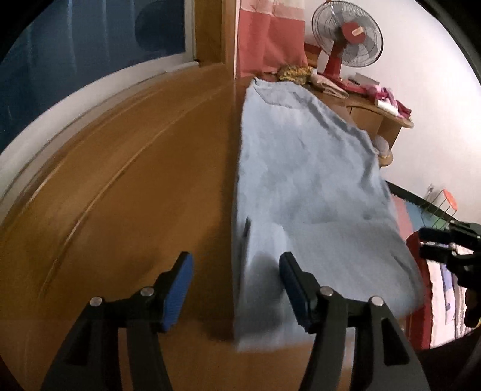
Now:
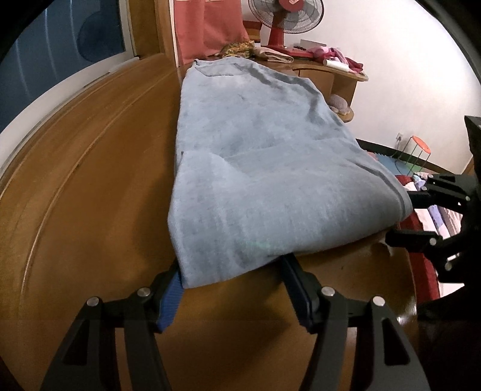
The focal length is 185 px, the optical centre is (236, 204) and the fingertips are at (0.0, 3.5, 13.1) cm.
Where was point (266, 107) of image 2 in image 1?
[324, 162]
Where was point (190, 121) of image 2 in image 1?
[250, 166]
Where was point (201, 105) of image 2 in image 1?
[261, 144]
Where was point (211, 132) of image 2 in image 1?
[271, 189]
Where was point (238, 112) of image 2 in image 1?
[298, 164]
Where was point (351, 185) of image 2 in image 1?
[385, 286]
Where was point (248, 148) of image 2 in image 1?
[303, 216]
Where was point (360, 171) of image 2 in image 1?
[394, 267]
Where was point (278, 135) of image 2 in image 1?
[333, 205]
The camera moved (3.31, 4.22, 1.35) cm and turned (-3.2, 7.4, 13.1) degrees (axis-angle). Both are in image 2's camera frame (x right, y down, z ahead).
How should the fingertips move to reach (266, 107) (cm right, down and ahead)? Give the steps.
In image 1: (324, 162)
Lens distortion: too large to triangulate
Estimated depth ≈ 22.6 cm
Right of the camera ≈ 4.2 cm
Down from the camera ≈ -13.3 cm
Offset = (right, down, depth) - fingertips = (4.2, -13.3, 22.6) - (0.0, 3.5, 13.1) = (4.2, -16.8, 9.5) cm
Between the fingers? no
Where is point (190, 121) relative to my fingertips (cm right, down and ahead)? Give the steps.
In image 1: (250, 166)
Lens distortion: too large to triangulate
Estimated depth ≈ 20.1 cm
Right of the camera ≈ -5.5 cm
Down from the camera ≈ -9.9 cm
Offset = (right, down, depth) - fingertips = (-5.5, -9.9, 20.1) - (0.0, 3.5, 13.1) = (-5.5, -13.4, 7.0) cm
Between the fingers? no
